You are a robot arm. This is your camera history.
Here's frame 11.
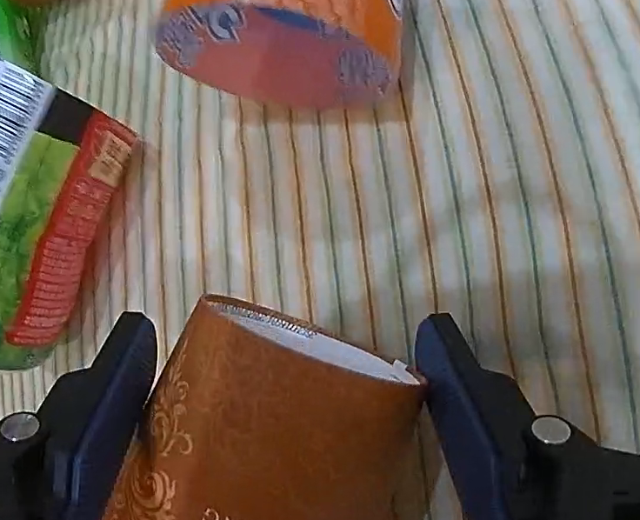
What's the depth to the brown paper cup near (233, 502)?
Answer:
8.9cm
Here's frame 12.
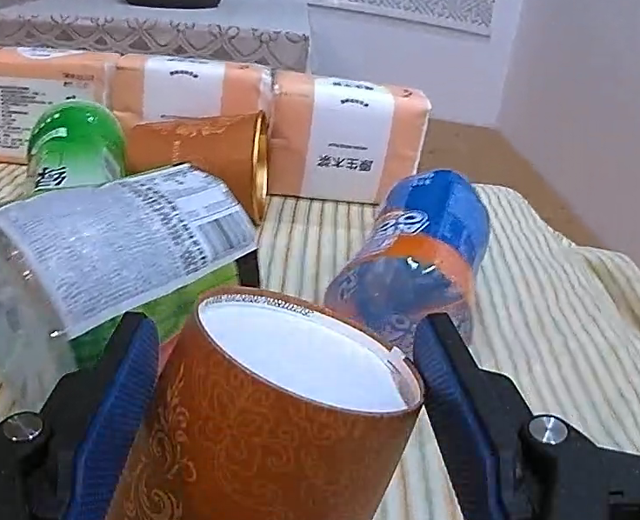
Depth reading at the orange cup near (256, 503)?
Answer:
9.4cm
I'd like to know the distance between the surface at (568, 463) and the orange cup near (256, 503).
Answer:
5.5cm
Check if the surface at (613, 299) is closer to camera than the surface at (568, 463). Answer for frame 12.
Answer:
No
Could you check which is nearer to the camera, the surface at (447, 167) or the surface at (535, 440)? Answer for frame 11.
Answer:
The surface at (535, 440)
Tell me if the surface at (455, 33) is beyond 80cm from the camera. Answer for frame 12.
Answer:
Yes
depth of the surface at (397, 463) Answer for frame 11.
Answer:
10.7cm
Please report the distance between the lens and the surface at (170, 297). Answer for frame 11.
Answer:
18.4cm
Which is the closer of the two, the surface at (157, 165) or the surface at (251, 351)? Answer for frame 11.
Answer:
The surface at (251, 351)
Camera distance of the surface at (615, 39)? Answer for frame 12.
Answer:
108.7cm
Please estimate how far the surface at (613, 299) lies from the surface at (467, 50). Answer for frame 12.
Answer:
153.0cm
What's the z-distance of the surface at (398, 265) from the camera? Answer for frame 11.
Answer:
14.9cm
